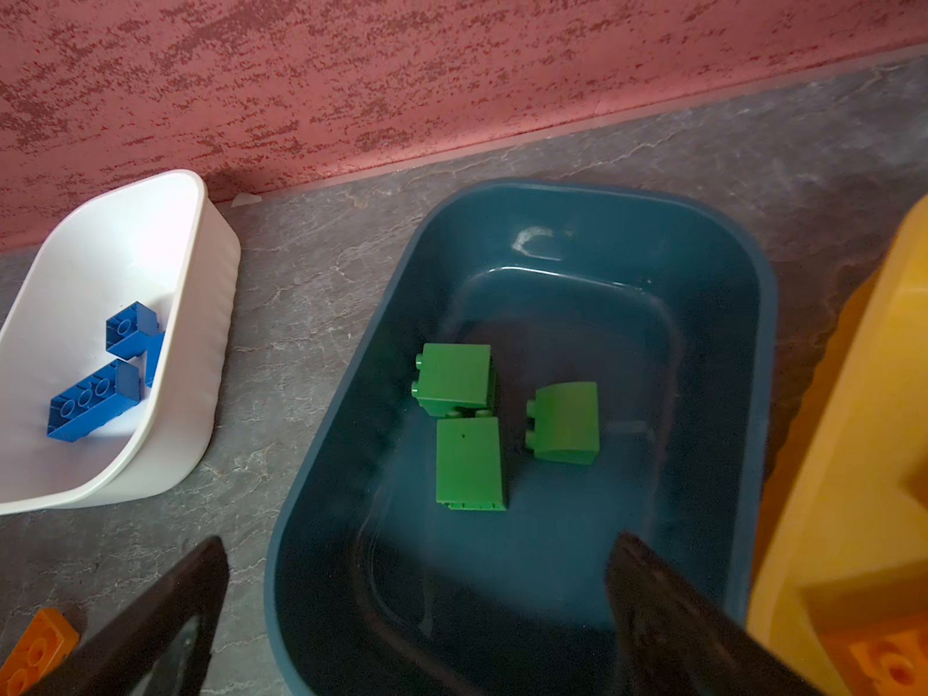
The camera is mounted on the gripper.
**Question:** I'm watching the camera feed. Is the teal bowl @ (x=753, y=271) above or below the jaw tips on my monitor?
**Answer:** above

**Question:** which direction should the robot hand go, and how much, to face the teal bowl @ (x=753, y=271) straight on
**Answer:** 5.7 inches to the right and 1.5 inches up

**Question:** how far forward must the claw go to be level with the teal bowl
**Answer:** ~3.7 inches

